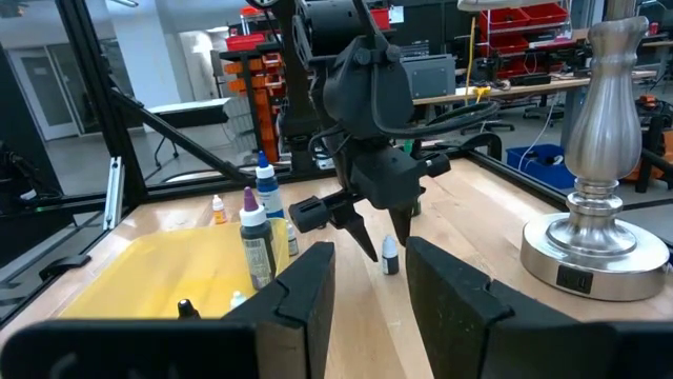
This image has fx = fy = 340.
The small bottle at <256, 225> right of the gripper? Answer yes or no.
no
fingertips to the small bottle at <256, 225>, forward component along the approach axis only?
approximately 22.1 cm
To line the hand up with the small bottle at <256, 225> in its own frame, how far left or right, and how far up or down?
left 9.7 cm / down 10.2 cm
